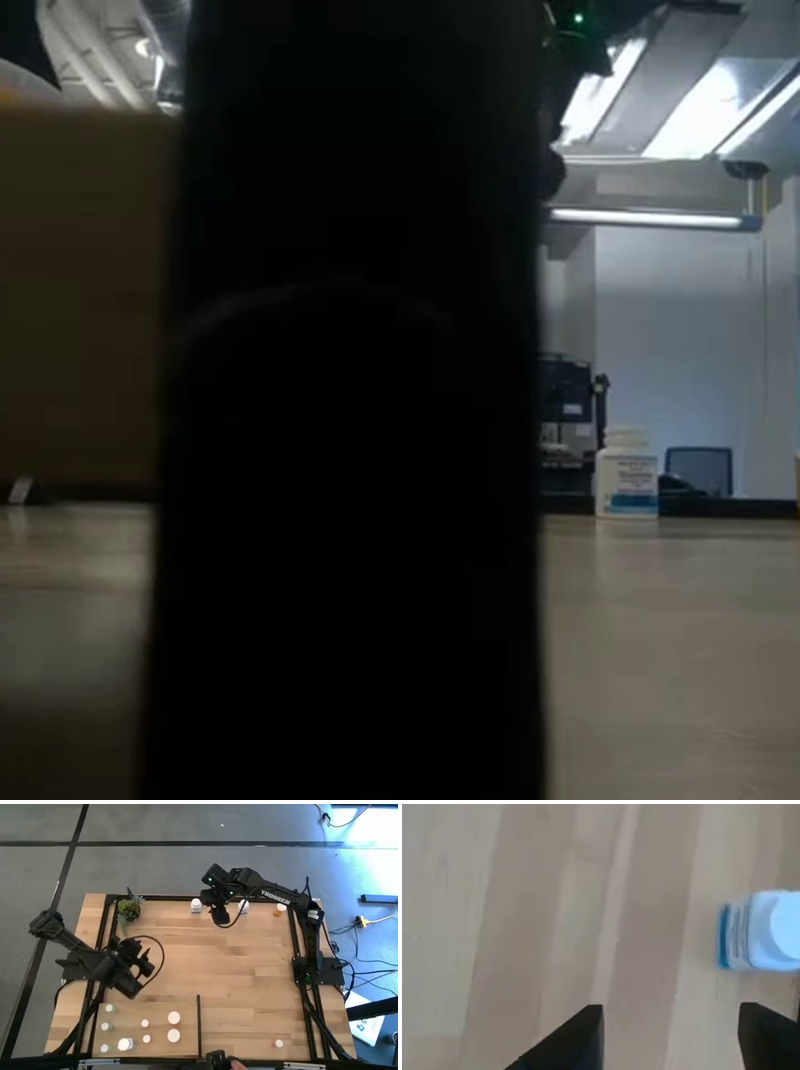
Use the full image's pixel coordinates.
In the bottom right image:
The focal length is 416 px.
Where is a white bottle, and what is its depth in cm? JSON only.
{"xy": [776, 929], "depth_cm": 23.4}
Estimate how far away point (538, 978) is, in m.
0.287
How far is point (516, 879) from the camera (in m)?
0.289
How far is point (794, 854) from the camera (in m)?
0.327
